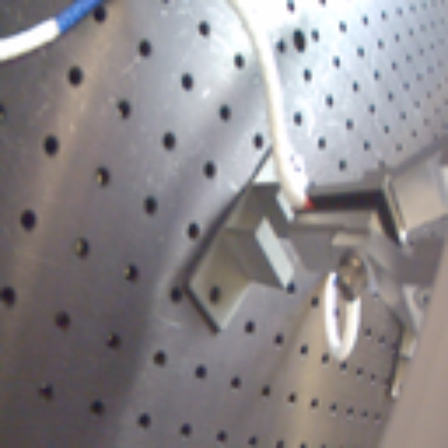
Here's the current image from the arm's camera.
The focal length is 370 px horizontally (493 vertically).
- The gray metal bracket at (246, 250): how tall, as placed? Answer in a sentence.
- I'd say 0.029 m.
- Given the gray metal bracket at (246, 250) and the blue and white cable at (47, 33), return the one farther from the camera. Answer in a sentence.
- The gray metal bracket is farther.
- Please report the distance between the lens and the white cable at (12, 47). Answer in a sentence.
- It's about 0.123 m away.
